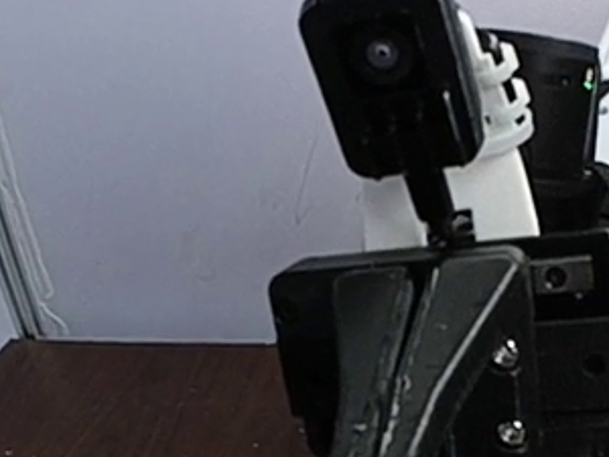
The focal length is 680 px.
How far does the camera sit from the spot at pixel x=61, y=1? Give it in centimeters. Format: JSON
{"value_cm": 73.5}
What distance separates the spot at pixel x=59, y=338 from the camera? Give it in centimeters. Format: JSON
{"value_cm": 94.1}
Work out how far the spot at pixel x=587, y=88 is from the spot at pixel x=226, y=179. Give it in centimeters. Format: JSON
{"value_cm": 59.4}
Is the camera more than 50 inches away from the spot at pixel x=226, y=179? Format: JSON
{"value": false}
